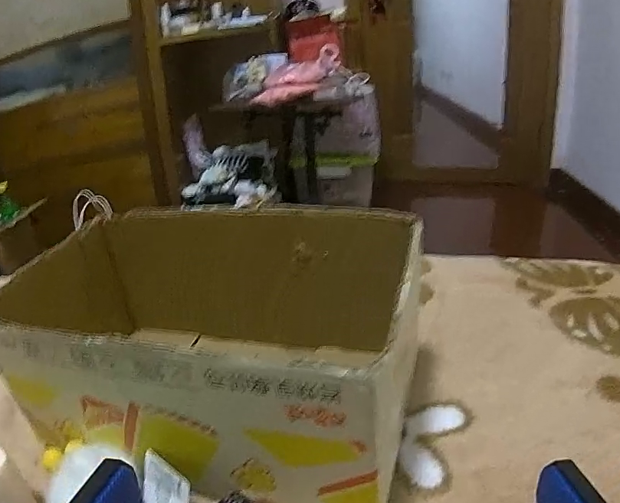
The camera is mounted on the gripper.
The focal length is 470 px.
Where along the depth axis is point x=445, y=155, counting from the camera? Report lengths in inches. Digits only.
79.2
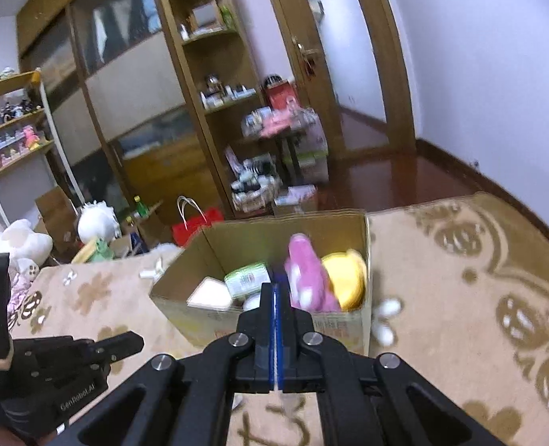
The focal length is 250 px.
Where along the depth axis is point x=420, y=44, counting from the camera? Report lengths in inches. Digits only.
46.9
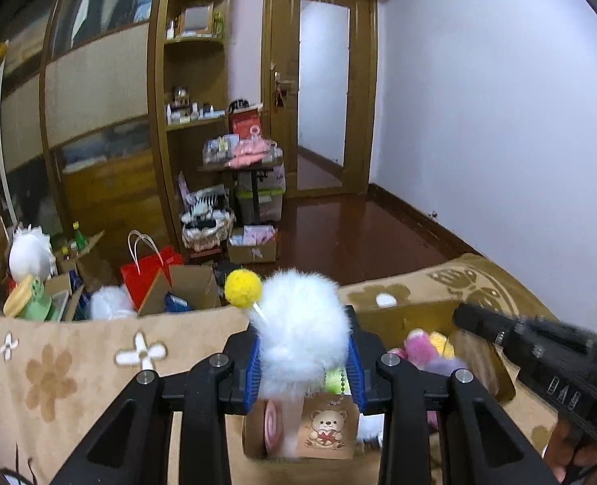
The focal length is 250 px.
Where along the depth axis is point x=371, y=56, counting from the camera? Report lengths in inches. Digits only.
59.7
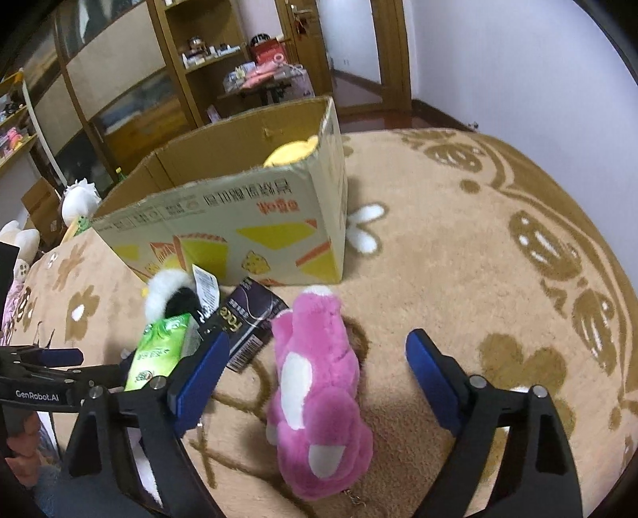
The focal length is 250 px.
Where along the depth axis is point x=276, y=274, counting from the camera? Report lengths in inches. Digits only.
7.6
